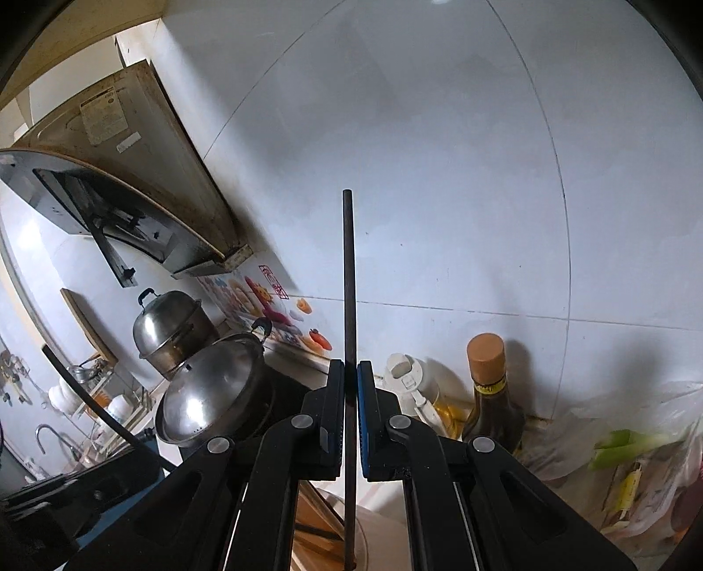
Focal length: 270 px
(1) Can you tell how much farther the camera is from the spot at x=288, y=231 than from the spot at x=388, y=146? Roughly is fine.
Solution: about 0.16 m
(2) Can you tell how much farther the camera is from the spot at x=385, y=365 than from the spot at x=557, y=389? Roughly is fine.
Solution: about 0.21 m
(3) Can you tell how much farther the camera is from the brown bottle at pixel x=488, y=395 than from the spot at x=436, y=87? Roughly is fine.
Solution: about 0.08 m
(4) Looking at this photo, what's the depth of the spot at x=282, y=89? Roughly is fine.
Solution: about 0.19 m
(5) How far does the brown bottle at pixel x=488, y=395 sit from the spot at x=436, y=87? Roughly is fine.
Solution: about 0.24 m
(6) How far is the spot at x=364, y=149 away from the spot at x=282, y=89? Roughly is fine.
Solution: about 0.11 m
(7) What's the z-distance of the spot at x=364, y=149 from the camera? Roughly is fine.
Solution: about 0.20 m
